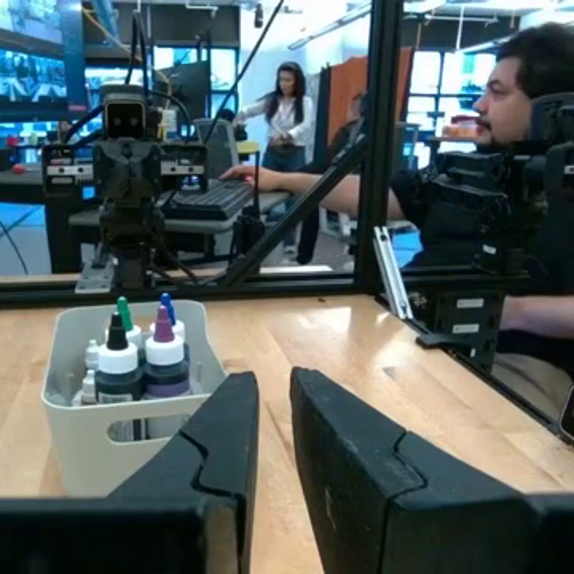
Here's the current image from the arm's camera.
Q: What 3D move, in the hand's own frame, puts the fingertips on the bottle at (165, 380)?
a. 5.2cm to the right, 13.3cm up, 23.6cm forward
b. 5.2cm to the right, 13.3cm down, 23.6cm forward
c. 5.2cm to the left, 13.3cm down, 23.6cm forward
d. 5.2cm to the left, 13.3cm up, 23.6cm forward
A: c
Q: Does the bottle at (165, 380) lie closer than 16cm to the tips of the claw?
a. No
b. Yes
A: a
